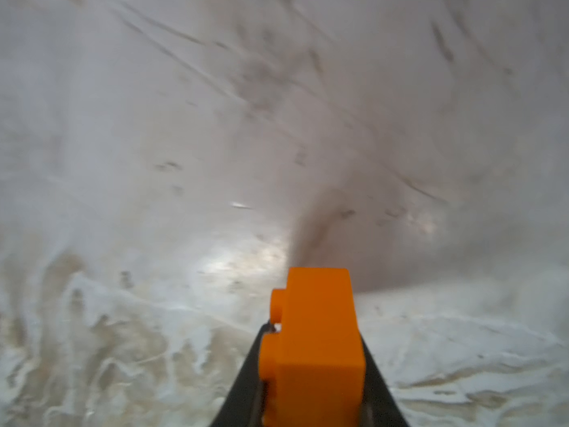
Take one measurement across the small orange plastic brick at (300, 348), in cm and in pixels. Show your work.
Physical size ~ 2.5 cm
Edge pixels: (260, 348), (362, 348)
Size in pixels = 362 - 260 = 102 px
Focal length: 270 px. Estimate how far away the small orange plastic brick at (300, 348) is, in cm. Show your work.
Depth = focal length * physical size / size in pixels = 270 * 2.5 / 102 = 6.6 cm
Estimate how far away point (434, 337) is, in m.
0.110
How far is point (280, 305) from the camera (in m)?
0.082
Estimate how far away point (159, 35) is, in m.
0.087
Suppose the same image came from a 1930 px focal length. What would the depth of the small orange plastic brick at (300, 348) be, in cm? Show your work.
Depth = focal length * physical size / size in pixels = 1930 * 2.5 / 102 = 47.3 cm
